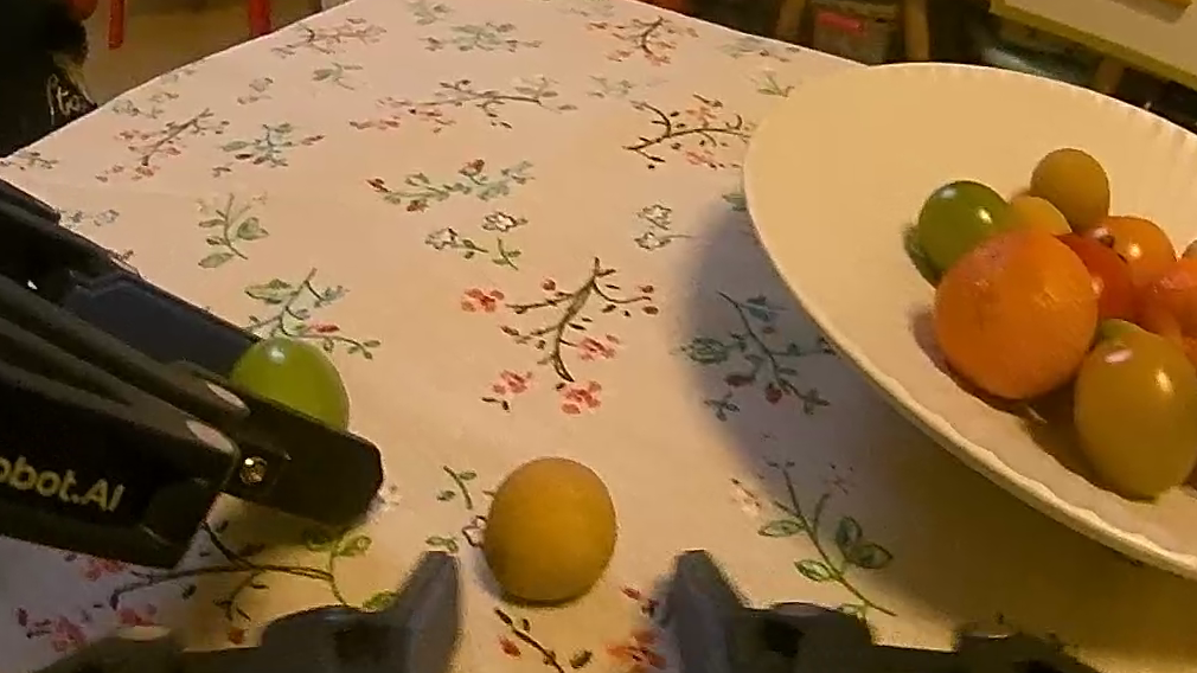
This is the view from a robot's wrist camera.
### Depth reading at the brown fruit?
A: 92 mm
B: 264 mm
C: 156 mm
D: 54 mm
C: 156 mm

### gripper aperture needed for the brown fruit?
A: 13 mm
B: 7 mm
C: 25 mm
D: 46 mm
C: 25 mm

